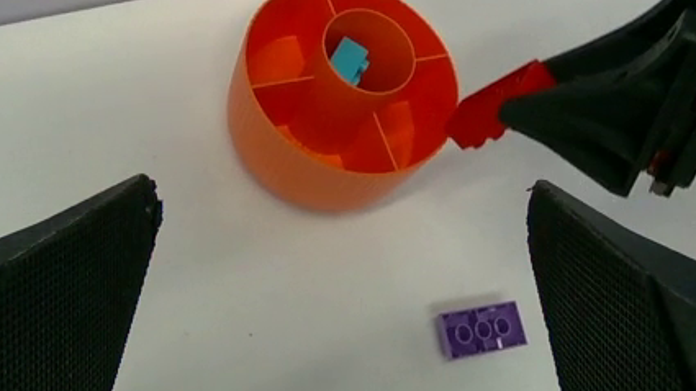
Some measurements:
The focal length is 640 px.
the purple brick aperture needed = 1.2 in
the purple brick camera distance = 17.8 in
